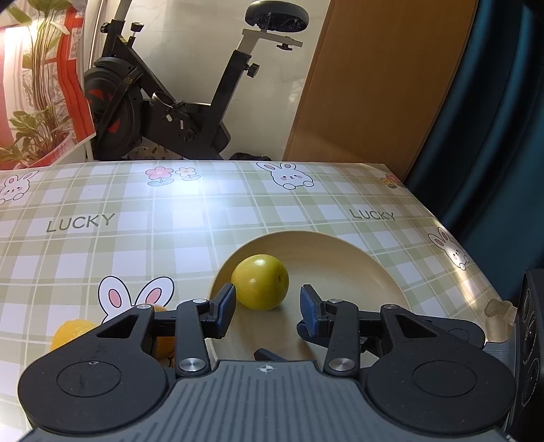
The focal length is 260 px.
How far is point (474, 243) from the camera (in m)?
0.386
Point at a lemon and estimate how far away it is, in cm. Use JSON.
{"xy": [70, 330], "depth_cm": 11.8}
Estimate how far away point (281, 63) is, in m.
1.000
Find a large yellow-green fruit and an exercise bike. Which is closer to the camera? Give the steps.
Large yellow-green fruit: pixel (259, 278), depth ~ 18.9 cm
Exercise bike: pixel (193, 131), depth ~ 91.2 cm
Depths: 18.9 < 91.2
Closer to the camera: large yellow-green fruit
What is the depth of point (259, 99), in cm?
114.6
